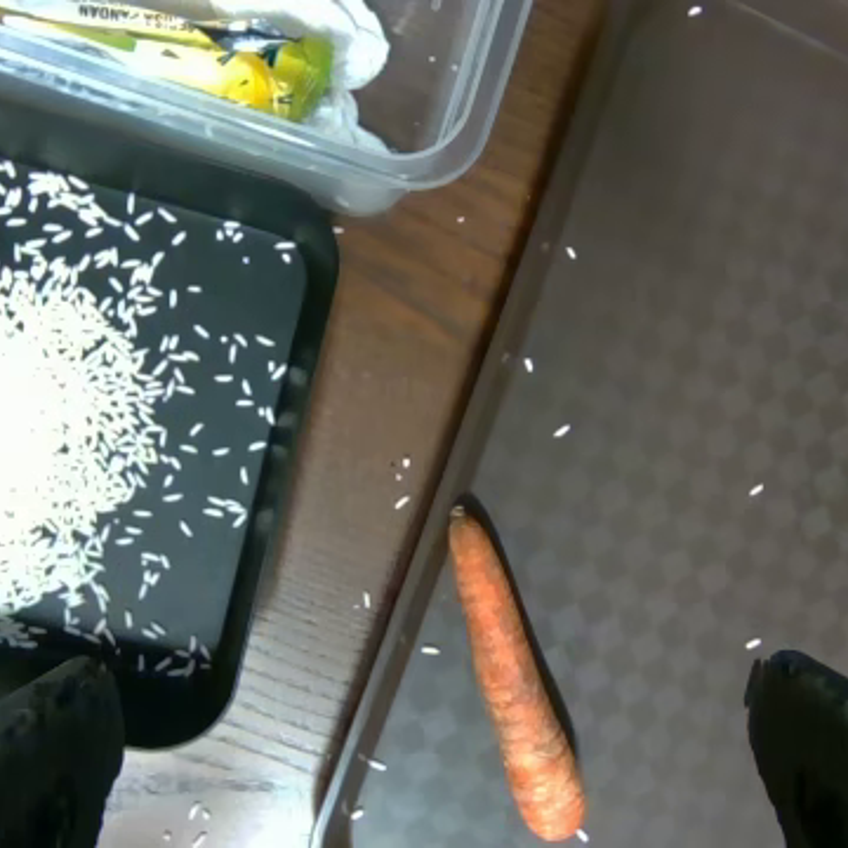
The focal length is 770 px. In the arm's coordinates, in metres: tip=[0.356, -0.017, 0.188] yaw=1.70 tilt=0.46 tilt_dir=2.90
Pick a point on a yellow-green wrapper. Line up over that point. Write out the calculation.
Yellow-green wrapper: at (253, 67)
Where the gripper would land: (334, 497)
Offset right in the picture ≈ -0.030 m
Offset up in the picture ≈ 0.145 m
Picture right, in the arm's axes = (cos(yaw), sin(yaw)) = (cos(1.70), sin(1.70)) = (-0.129, 0.992)
Picture up, in the arm's axes = (-sin(yaw), cos(yaw)) = (-0.992, -0.129)
Move = offset right × picture right + offset up × picture up = -0.030 × (-0.129, 0.992) + 0.145 × (-0.992, -0.129) = (-0.140, -0.048) m
New position = tip + move = (0.356, -0.017) + (-0.140, -0.048) = (0.216, -0.065) m
Length of the move = √((-0.140)² + (-0.048)²) = 0.148 m
Lined up to begin with (within 0.02 m)? 0.148 ≥ 0.02, so no
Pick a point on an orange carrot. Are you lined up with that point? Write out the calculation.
Orange carrot: at (531, 733)
Where the gripper would land: (334, 497)
Offset right in the picture ≈ 0.071 m
Offset up in the picture ≈ -0.084 m
Picture right, in the arm's axes = (cos(yaw), sin(yaw)) = (cos(1.70), sin(1.70)) = (-0.129, 0.992)
Picture up, in the arm's axes = (-sin(yaw), cos(yaw)) = (-0.992, -0.129)
Move = offset right × picture right + offset up × picture up = 0.071 × (-0.129, 0.992) + (-0.084) × (-0.992, -0.129) = (0.074, 0.081) m
New position = tip + move = (0.356, -0.017) + (0.074, 0.081) = (0.430, 0.064) m
Length of the move = √(0.074² + 0.081²) = 0.110 m
Lined up (within 0.02 m)? 0.110 ≥ 0.02, so no
